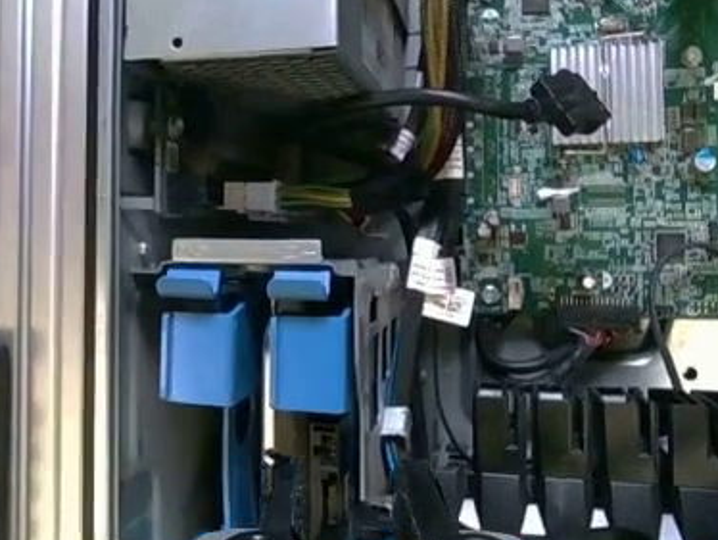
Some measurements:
Seen from the camera, the point at 557,442 lies at a depth of 0.26 m.
The depth of the point at 615,60 minus the depth of the point at 185,277 comes out to 0.10 m.
The point at 538,179 lies at roughly 0.33 m from the camera.
